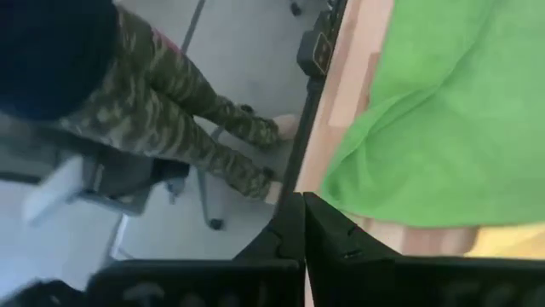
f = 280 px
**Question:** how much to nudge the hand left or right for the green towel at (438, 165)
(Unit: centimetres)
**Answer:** 17.0cm to the right

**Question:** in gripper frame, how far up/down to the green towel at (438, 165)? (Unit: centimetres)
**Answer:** 6.2cm down

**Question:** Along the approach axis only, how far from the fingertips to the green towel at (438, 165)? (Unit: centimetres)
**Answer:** 18.3cm

